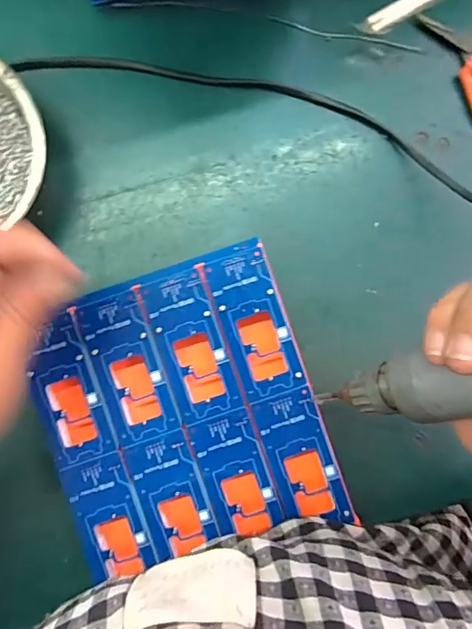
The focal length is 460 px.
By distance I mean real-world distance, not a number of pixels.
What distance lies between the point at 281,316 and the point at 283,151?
11.1 cm

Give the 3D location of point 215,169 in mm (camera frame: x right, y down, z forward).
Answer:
(-13, -96, 301)

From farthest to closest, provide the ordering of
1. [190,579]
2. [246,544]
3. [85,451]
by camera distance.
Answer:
[85,451], [246,544], [190,579]

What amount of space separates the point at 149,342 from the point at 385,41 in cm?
24.8

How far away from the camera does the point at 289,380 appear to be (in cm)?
28.2

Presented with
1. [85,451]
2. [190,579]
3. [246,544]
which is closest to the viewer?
[190,579]

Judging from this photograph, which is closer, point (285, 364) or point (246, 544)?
point (246, 544)

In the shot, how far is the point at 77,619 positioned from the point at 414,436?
21.5 centimetres

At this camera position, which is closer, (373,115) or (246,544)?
(246,544)

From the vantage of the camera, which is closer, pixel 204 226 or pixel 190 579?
pixel 190 579

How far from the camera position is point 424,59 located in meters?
0.30

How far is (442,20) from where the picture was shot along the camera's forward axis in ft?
0.97

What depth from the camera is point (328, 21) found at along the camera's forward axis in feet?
0.98

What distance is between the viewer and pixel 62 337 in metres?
0.28

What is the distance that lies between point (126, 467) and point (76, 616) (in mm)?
82

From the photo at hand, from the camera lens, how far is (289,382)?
0.925 ft

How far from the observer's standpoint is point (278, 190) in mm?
301

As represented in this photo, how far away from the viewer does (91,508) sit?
279 mm

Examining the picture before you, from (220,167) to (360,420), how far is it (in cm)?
18.8

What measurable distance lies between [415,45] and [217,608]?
1.124ft

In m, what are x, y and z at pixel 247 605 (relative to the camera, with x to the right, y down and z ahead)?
(0.005, 0.125, 0.196)

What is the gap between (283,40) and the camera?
304 millimetres

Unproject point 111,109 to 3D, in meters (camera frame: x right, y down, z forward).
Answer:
(-0.082, -0.135, 0.301)
